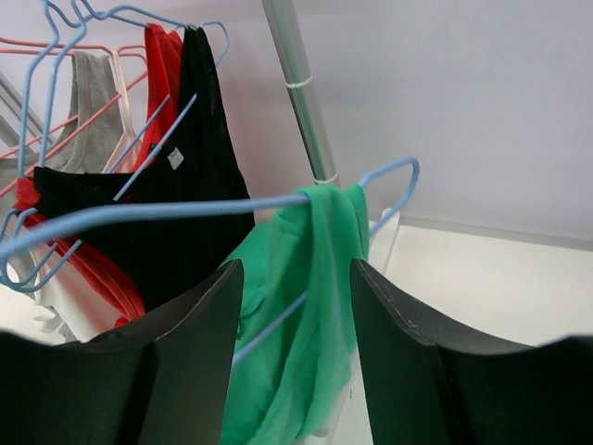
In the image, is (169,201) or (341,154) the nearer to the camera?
(169,201)

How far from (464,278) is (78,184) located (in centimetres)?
49.4

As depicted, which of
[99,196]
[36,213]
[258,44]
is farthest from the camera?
[258,44]

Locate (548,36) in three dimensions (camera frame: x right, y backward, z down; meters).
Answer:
(0.268, -0.383, -0.204)

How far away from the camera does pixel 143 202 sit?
14.68 inches

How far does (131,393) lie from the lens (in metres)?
0.055

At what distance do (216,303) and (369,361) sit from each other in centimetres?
4.8

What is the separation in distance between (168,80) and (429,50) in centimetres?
31.9

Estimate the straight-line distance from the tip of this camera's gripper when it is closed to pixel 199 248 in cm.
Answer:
32.7

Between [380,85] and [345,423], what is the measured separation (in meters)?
0.430

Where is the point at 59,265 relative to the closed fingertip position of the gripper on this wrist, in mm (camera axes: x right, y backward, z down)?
(-190, -139, 13)

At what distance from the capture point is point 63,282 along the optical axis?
0.426m

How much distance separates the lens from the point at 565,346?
33mm

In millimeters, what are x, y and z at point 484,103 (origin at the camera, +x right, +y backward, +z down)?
(236, -454, -157)

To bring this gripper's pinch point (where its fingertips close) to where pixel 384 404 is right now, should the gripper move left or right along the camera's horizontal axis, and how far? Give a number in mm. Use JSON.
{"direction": "right", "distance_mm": 23}

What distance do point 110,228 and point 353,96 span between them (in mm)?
361

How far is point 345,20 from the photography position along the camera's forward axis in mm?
440

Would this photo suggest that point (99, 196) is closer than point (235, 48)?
Yes

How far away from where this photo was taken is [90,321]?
46.9 cm

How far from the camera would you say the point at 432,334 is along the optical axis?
0.075 m

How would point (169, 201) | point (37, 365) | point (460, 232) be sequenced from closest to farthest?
point (37, 365) → point (169, 201) → point (460, 232)

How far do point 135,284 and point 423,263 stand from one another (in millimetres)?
405

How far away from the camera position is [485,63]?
0.421m

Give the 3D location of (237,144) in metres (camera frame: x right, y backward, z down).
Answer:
(-0.108, -0.654, -0.150)

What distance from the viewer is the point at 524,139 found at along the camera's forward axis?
469mm

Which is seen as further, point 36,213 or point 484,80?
point 484,80

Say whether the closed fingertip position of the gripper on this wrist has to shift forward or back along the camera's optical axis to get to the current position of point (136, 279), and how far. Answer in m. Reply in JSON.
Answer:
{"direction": "forward", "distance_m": 0.218}
